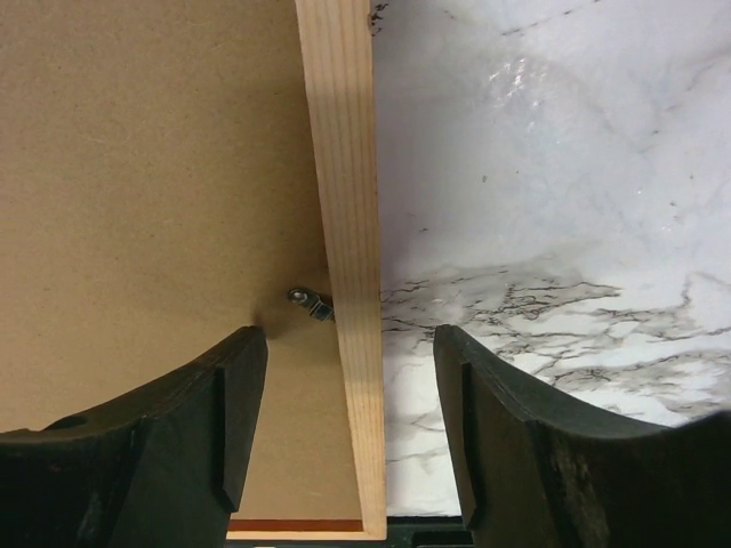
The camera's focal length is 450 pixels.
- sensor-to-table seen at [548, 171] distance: 12.4 cm
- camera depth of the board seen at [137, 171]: 12.1 cm
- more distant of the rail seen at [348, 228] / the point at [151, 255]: The point at [151, 255]
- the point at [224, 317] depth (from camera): 15.9 cm
